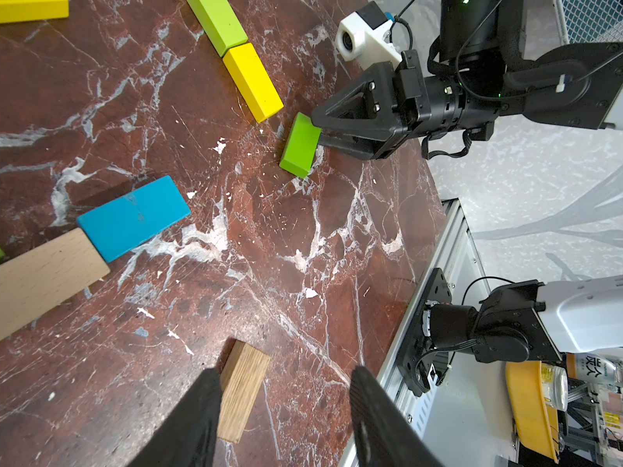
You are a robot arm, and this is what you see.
(1) Depth-wise, which is further back, pixel (511, 46) or pixel (88, 327)?
(A) pixel (88, 327)
(B) pixel (511, 46)
Solution: (B) pixel (511, 46)
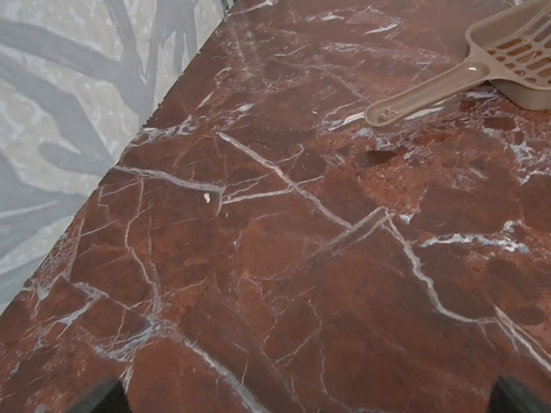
(2) Depth-wise, which is further back, pixel (365, 366) or pixel (463, 23)?
(A) pixel (365, 366)
(B) pixel (463, 23)
Solution: (B) pixel (463, 23)
